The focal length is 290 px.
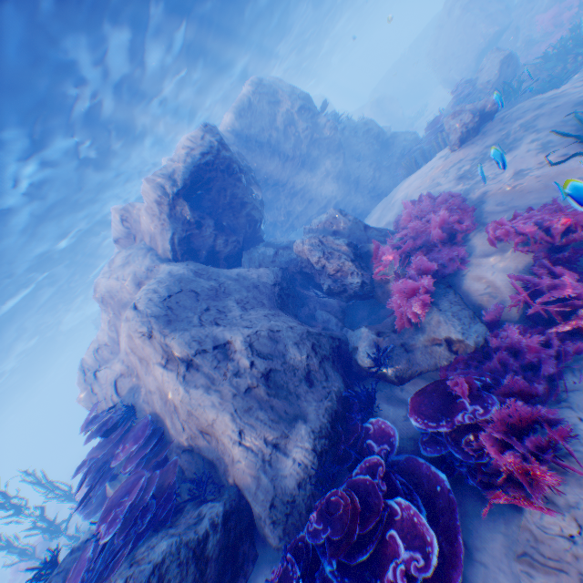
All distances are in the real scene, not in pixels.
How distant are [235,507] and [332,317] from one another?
15.1 ft

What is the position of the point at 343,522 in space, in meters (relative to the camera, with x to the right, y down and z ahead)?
(0.60, 2.65, 3.34)

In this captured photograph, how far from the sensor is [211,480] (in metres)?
5.38

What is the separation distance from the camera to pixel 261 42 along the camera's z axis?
19234 mm

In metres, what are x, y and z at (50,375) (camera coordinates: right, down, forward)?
(-43.76, 15.30, 52.94)

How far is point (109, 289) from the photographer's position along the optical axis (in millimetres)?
8734

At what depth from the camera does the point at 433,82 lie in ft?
115

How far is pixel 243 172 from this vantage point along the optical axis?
9.95 metres

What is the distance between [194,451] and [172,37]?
15129 mm

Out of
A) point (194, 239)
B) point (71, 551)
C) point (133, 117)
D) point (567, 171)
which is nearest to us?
point (71, 551)

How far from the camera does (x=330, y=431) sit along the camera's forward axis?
4859 millimetres

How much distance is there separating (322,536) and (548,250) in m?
5.60

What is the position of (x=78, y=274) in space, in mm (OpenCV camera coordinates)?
(-17706, -1403, 24266)

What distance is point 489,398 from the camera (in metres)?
3.57

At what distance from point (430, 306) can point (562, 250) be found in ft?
7.21

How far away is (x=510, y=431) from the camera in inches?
130

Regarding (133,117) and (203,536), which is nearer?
(203,536)

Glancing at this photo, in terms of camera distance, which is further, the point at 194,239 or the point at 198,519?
the point at 194,239

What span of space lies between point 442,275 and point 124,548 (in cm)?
728

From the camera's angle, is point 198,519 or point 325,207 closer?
point 198,519

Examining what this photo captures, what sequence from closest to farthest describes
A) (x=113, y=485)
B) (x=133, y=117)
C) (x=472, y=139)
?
(x=113, y=485) → (x=472, y=139) → (x=133, y=117)

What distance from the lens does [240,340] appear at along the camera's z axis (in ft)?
18.3

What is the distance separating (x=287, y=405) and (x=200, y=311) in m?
2.77
